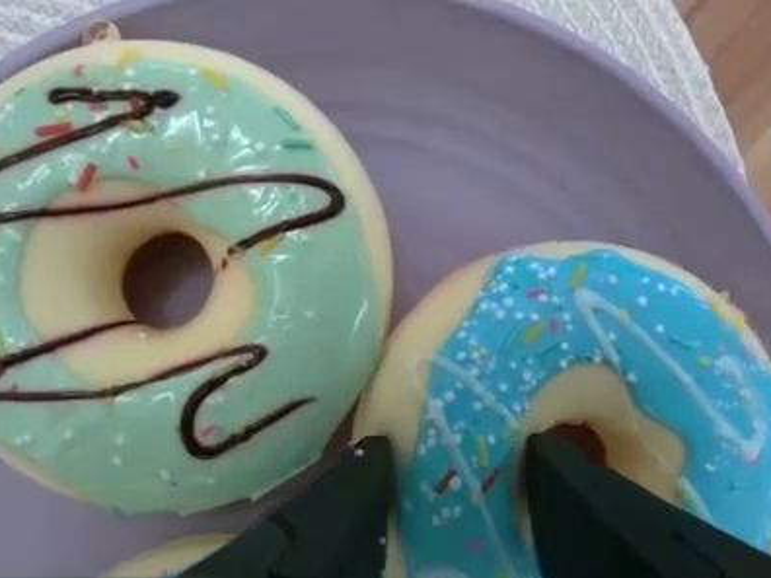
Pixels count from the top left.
- the dark squiggle near 143,100 lateral offset from the gripper axis (cm): left 5.2
- the dark squiggle near 143,100 forward offset from the gripper tips along the gripper's axis (cm): 1.2
- the small blue-iced donut near 571,333 L-R distance from jaws (cm): right 1.7
